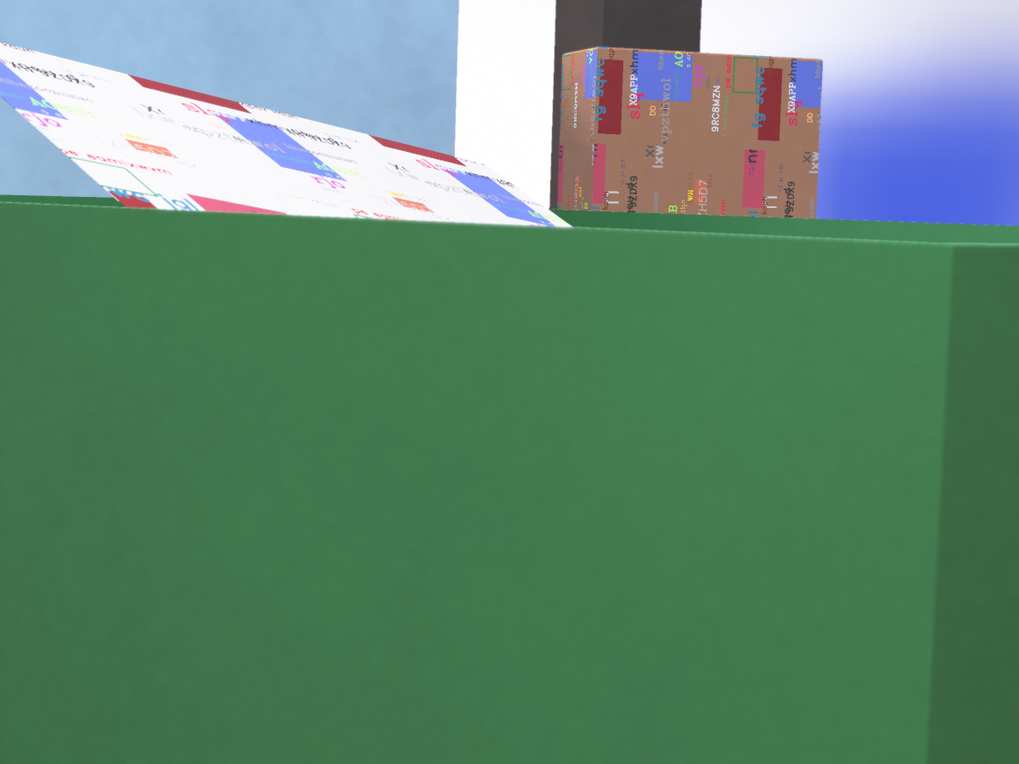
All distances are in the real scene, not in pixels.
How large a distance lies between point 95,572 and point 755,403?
0.482 ft

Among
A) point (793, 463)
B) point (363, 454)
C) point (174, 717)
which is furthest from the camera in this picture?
point (174, 717)

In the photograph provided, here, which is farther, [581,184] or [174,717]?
[581,184]

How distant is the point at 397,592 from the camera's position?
27.0 centimetres

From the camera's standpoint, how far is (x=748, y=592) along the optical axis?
0.224 metres

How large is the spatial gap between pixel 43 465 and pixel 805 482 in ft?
0.546

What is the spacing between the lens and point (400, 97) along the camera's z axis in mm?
1041

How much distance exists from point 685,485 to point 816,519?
0.020 meters

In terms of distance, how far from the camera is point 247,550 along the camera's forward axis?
0.295 m

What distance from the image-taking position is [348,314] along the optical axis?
27.5 cm

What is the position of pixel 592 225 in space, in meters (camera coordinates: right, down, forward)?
(0.028, -0.053, 0.641)

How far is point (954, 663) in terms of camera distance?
0.210m

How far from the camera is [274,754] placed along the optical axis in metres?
0.292

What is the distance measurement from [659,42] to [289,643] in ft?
7.456

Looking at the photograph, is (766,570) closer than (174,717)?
Yes

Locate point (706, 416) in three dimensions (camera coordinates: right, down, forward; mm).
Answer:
(23, 4, 228)

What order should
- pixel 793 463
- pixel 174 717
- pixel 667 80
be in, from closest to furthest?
pixel 793 463 < pixel 174 717 < pixel 667 80

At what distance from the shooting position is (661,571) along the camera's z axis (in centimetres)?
23.4

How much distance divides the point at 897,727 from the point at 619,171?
0.551 m

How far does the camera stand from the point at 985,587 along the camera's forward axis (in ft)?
0.698

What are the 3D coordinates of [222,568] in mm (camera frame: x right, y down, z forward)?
(-45, 29, 300)

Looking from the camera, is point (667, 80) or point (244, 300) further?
point (667, 80)
